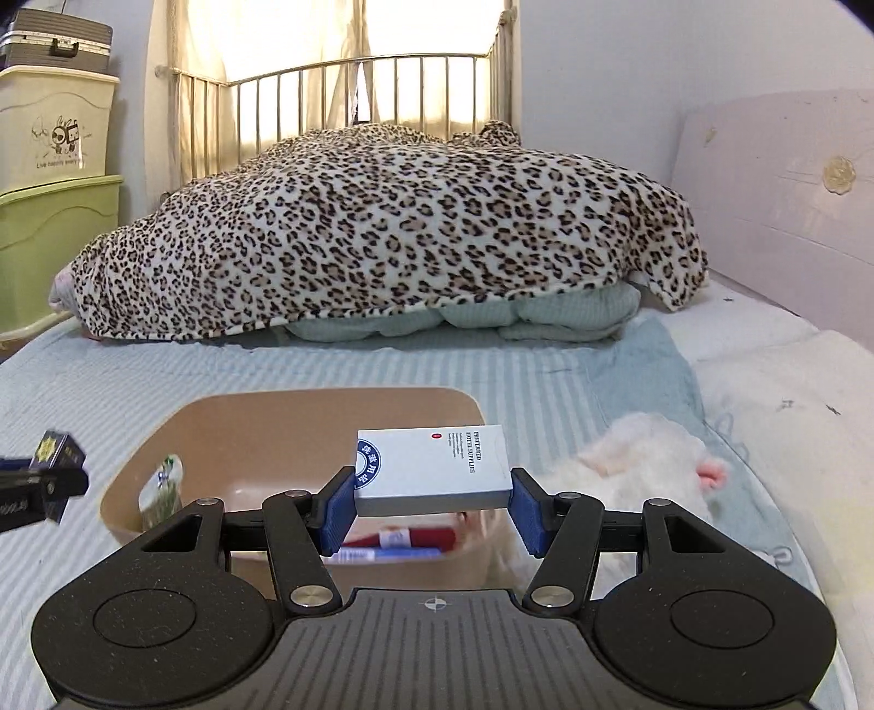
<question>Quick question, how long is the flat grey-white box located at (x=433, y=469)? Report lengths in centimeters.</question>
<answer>5.1cm</answer>
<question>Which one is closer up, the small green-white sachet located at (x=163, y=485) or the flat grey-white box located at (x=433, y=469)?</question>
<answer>the flat grey-white box</answer>
